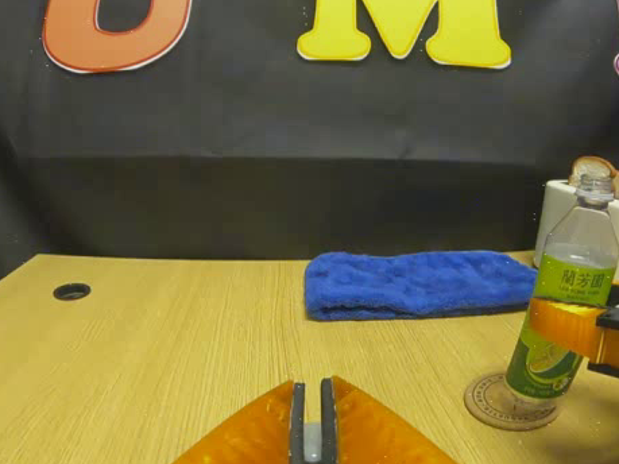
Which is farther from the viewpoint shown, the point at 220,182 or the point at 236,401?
the point at 220,182

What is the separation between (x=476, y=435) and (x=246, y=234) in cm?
46.6

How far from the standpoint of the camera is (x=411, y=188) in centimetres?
63.6

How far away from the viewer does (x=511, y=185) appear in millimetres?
638

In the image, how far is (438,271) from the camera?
1.757ft

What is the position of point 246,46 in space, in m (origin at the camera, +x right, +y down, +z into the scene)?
(-0.094, -0.310, 0.579)

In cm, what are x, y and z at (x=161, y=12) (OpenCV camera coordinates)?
(-22.9, -37.8, 55.3)

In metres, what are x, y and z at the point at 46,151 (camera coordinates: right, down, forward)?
(-0.414, -0.138, 0.577)

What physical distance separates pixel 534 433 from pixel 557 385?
0.172 ft

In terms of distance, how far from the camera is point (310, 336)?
0.436 m

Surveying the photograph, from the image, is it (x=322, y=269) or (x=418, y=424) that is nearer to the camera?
(x=418, y=424)

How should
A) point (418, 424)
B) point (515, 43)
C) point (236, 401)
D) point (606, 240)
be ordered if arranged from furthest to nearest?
point (515, 43)
point (236, 401)
point (418, 424)
point (606, 240)

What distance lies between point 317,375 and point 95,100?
0.539 meters

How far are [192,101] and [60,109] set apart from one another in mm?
218

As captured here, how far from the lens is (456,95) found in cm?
60.0

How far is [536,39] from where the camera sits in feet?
1.859

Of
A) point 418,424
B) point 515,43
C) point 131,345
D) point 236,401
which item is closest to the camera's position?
point 418,424

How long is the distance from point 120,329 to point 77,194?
30.2 centimetres

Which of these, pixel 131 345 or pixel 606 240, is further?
pixel 131 345

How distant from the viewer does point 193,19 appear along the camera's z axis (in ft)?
1.841

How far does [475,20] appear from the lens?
56.6 cm

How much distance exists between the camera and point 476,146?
2.029 feet

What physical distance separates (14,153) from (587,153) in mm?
959
